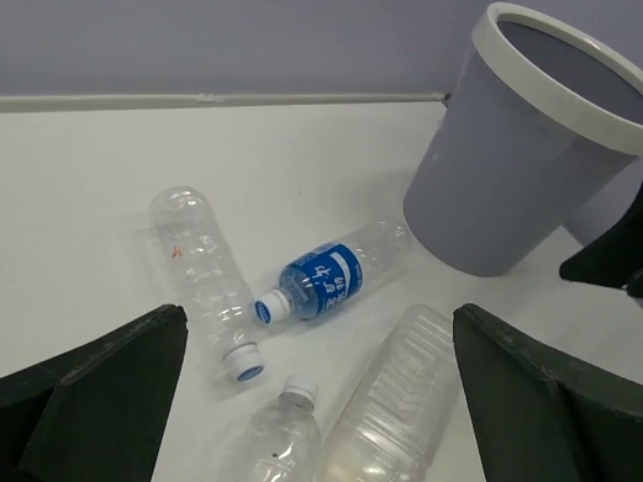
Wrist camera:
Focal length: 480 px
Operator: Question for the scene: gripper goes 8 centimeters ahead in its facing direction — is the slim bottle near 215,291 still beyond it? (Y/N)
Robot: Y
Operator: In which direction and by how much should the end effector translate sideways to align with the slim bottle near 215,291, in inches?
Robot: 4.4 inches to the left
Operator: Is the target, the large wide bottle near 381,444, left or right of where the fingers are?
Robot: right
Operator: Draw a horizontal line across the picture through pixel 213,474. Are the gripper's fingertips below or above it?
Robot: above
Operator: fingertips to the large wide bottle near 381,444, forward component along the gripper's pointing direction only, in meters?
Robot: 0.037 meters
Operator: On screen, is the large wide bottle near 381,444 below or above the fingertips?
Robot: below
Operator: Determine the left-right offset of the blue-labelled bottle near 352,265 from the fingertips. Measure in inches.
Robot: 0.9 inches to the right
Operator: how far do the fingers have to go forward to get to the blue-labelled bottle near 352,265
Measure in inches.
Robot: 9.1 inches
